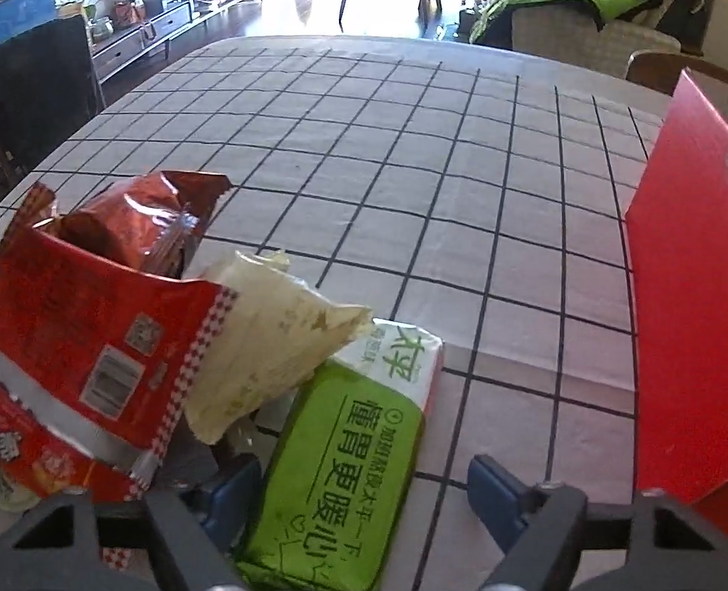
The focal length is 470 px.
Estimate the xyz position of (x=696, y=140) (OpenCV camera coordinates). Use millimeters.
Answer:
(150, -76, 168)

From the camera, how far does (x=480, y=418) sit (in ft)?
0.58

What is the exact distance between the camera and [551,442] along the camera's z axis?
0.554ft

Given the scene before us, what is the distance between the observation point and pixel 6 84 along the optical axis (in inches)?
27.11

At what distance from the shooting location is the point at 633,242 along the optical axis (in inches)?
9.48

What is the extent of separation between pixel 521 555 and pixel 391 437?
0.09m

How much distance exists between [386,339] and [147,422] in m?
0.09

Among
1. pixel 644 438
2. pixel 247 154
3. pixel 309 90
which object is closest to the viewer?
pixel 644 438

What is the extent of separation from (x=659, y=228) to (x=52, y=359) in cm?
26.5

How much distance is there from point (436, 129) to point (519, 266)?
145mm

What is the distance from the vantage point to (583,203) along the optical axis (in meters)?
0.28

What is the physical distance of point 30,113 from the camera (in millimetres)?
766

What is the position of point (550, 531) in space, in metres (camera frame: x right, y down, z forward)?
(0.032, 0.040, 0.069)

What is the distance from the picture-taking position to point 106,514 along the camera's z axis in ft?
0.25

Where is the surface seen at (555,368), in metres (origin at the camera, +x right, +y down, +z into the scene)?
(0.083, 0.030, 0.193)

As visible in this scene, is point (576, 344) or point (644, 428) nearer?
point (644, 428)

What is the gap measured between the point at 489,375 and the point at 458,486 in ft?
0.17

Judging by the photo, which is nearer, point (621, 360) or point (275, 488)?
point (275, 488)

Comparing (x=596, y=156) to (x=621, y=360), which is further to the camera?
(x=596, y=156)

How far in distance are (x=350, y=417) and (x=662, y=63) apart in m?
0.71

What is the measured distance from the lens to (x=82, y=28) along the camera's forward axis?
0.80m

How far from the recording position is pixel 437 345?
0.584ft

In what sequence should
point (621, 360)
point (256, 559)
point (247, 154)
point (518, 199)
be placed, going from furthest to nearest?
point (247, 154) > point (518, 199) > point (621, 360) > point (256, 559)
